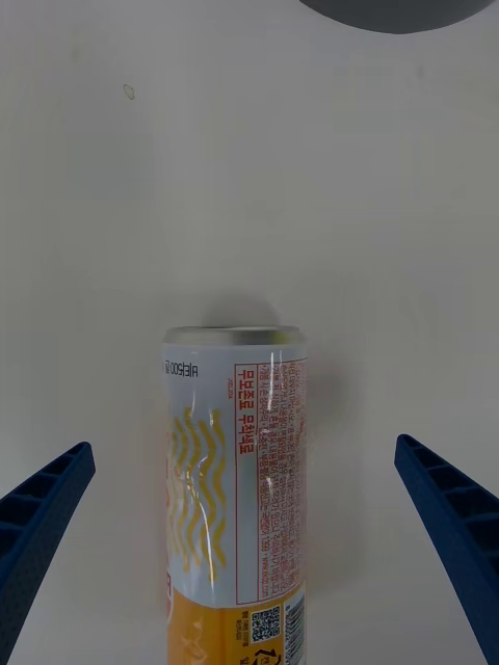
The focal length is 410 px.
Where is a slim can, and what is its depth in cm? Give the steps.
Location: (235, 472)
Edge pixels: (167, 496), (304, 494)
Span in the image = sqrt((304 - 167)^2 + (496 - 494)^2) = 137 px
Physical span: about 4.6 cm
Distance = focal length * physical span / span in the image = 410 * 4.6 / 137 = 13.8 cm
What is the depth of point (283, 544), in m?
0.13
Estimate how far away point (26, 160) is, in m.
0.17
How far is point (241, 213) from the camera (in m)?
0.17
